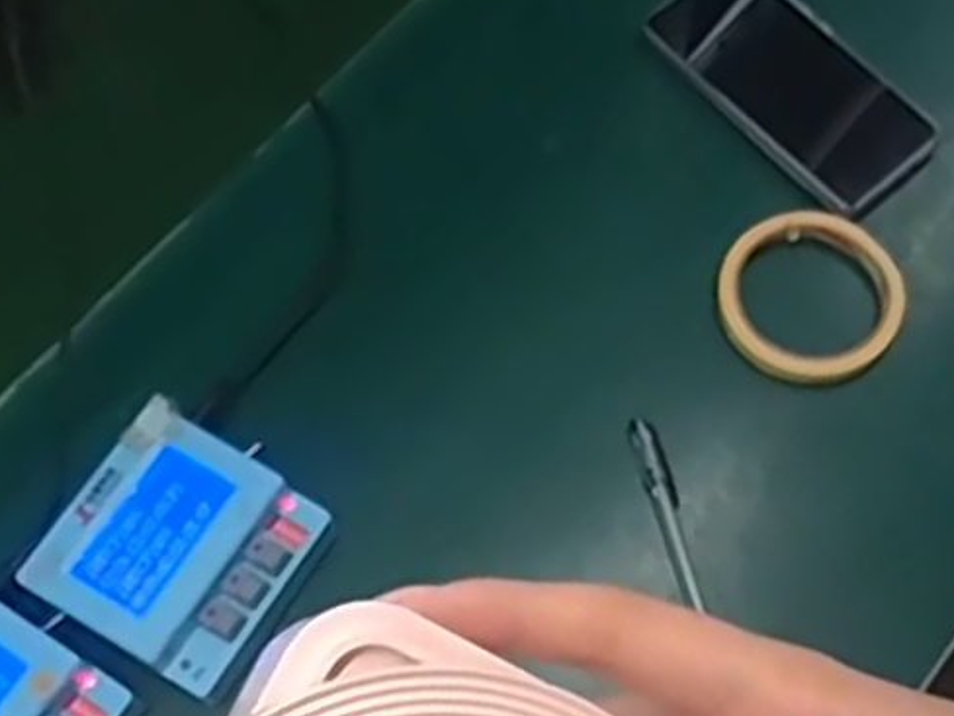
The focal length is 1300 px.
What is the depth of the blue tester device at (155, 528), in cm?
58.9
